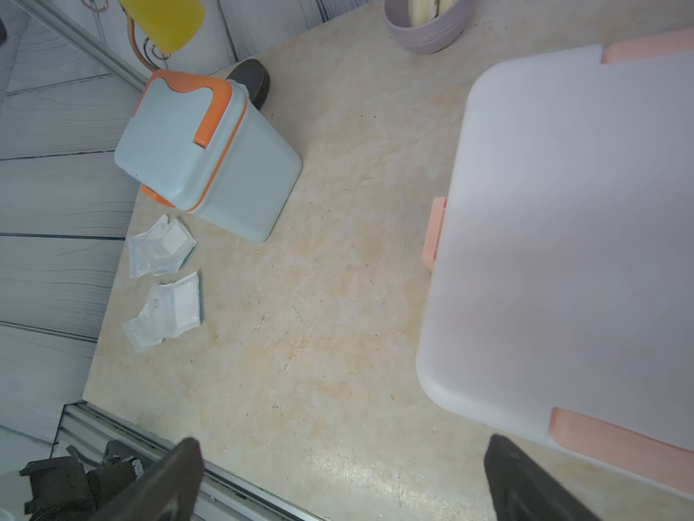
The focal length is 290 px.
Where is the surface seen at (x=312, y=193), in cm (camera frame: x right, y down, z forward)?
(-5.2, -9.3, 44.6)

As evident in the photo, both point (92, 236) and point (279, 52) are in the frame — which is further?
point (92, 236)

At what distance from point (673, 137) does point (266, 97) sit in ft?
1.838

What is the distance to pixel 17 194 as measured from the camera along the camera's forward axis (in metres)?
0.610

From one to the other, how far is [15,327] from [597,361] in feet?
3.063

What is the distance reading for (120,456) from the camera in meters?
0.471

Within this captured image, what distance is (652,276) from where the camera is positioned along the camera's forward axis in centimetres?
12.9

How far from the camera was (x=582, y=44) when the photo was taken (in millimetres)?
315

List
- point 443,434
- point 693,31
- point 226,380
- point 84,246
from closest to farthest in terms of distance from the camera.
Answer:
point 693,31
point 443,434
point 226,380
point 84,246

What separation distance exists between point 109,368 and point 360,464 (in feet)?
1.904

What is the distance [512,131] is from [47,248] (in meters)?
0.877

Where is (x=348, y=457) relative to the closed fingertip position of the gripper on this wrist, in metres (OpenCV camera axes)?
(0.001, 0.154, 0.230)

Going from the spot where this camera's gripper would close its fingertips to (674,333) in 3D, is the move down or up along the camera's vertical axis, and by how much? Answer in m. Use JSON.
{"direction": "up", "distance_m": 0.027}

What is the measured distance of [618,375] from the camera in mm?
126

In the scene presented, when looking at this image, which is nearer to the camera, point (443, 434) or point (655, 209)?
point (655, 209)

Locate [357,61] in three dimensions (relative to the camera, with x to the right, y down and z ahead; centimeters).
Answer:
(1.6, -28.5, 46.5)

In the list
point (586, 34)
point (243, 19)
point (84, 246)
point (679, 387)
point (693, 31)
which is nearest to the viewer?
point (679, 387)

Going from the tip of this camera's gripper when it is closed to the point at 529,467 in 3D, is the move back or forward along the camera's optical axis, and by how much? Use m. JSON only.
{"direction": "back", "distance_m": 0.019}

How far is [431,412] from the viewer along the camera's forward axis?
295mm

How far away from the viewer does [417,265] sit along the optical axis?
0.341 m

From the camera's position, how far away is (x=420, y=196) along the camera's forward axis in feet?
1.182

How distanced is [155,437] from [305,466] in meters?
0.303

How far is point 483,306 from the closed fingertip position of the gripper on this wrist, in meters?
0.103

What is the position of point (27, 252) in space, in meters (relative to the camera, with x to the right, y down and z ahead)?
(-0.676, -0.016, 0.614)

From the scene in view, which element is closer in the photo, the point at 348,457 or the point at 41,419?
the point at 348,457

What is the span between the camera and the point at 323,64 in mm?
500

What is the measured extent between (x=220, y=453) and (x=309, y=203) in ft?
1.186
